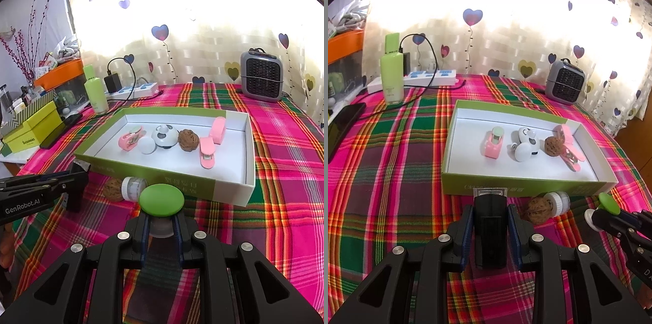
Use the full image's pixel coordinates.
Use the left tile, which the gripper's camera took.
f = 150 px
- Euclidean the green-capped knob near [162, 199]–pixel [111, 162]: 0.096 m
- distance from camera to the green-capped knob near [162, 199]: 0.108 m
- depth of pixel [134, 226]: 0.086 m
- measured distance pixel [176, 56] to pixel [62, 54]: 0.459 m
- pixel [240, 133] depth from viewpoint: 0.227 m
